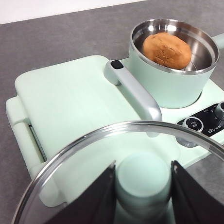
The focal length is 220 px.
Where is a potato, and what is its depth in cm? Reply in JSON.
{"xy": [166, 50], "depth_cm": 37.3}
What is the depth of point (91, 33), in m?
0.609
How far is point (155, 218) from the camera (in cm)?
11.4
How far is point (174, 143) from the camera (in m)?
0.291
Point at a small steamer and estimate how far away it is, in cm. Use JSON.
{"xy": [171, 82], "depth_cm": 35.0}
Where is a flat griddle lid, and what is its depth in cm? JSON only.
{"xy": [62, 94], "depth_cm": 34.1}
